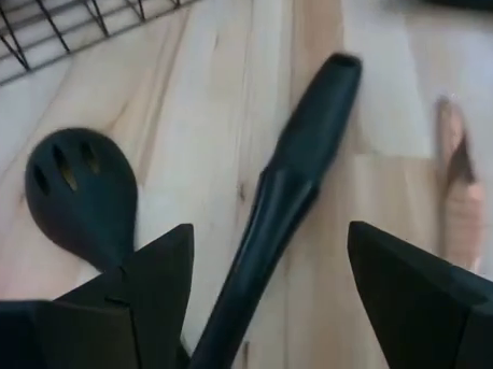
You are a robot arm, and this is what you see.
- Relative to the gripper, how far over to the left or right is the slotted spoon @ <83, 195> in mm?
= left by 89
